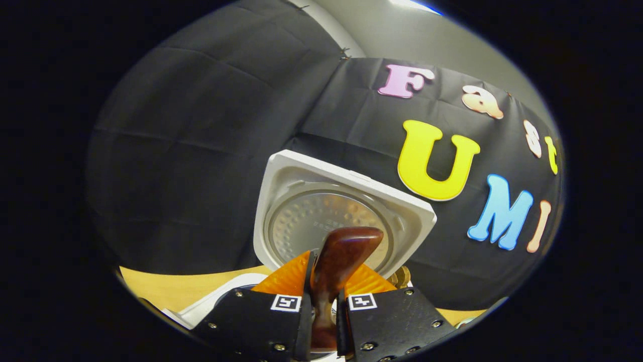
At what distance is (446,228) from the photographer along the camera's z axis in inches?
18.02

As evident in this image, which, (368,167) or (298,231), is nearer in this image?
(298,231)

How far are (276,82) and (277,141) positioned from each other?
45.5cm

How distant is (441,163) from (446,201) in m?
0.167

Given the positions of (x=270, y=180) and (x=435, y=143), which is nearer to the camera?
(x=270, y=180)

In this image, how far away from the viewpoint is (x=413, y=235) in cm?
16.9

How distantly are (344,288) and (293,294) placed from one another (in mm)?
32

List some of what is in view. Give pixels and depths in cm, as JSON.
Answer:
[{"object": "dark wooden spoon", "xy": [344, 251], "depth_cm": 7.0}]

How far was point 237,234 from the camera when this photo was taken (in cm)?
77.8

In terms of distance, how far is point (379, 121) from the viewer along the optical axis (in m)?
0.653

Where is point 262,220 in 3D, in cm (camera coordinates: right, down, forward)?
(-8.4, 5.7, 21.1)

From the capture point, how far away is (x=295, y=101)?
83.8cm

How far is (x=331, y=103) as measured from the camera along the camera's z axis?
797 millimetres

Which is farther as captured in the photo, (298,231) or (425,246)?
(425,246)

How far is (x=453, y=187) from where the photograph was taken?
0.459 m

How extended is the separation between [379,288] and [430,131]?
675 mm

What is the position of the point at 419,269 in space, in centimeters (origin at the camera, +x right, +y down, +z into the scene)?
(37.4, 37.3, 46.4)

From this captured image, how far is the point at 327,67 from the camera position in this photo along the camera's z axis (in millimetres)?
849
